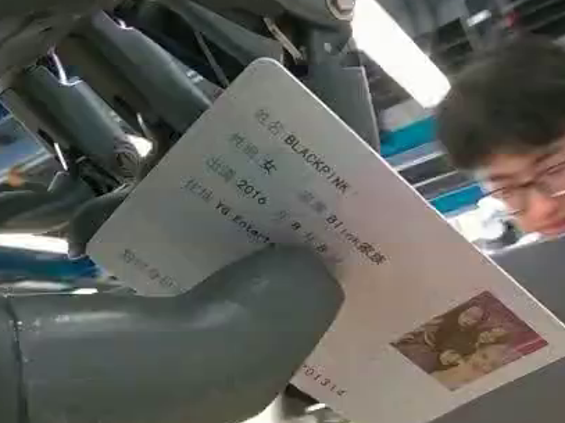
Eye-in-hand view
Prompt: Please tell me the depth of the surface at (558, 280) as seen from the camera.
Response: around 12.0 inches

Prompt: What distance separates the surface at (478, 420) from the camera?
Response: around 12.1 inches

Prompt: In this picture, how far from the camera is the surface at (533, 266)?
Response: around 12.3 inches

